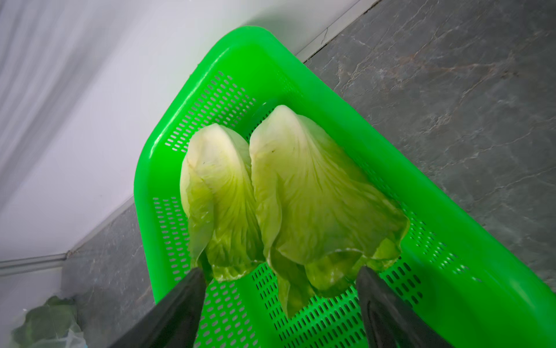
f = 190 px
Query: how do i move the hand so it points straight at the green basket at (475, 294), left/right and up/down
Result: 5.1 inches to the right, 1.5 inches down
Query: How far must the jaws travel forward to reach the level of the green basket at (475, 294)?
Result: approx. 0.7 inches
